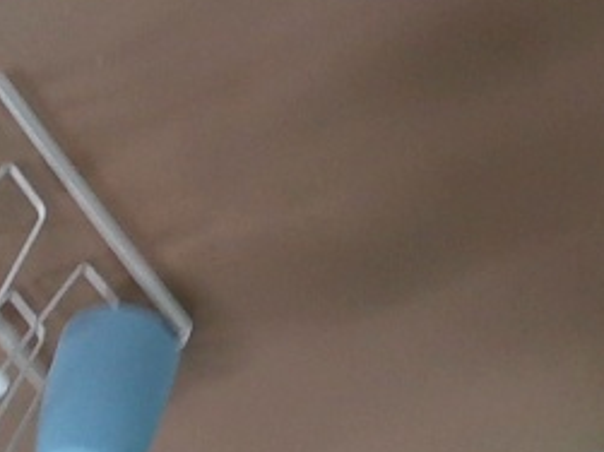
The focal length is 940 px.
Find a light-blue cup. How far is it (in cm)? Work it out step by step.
Position in the image: (116, 349)
Opposite edges: (46, 387), (158, 424)
Size in pixels = √((158 − 46)² + (424 − 387)²) = 118 px
True size ≈ 6.9 cm
Depth = focal length × true size / size in pixels = 940 × 6.9 / 118 = 55.0 cm
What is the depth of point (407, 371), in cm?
63.1
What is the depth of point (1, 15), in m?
0.519
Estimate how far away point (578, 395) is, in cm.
62.9
